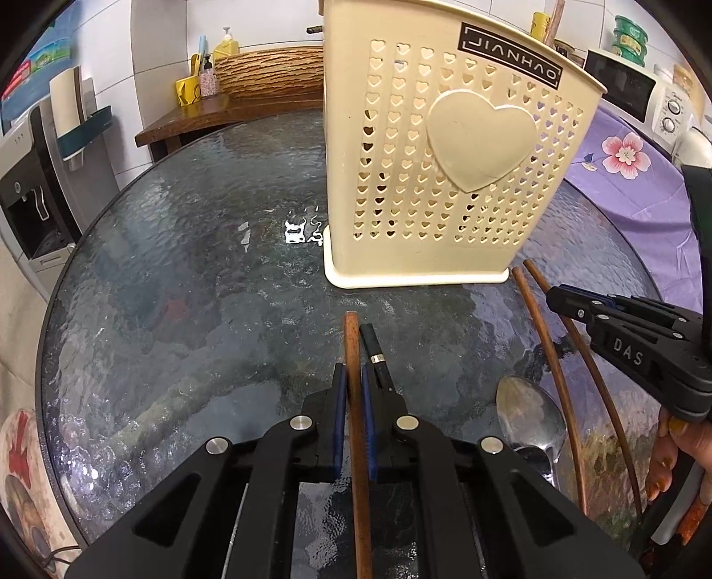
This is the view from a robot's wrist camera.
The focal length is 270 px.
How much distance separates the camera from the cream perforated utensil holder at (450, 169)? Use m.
0.107 m
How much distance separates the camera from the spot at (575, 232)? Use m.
0.253 m
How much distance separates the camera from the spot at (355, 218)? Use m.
0.129 m
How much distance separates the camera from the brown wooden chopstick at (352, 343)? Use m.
0.141 m
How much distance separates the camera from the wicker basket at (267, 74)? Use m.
0.459 m
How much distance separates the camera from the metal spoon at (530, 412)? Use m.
0.124 m
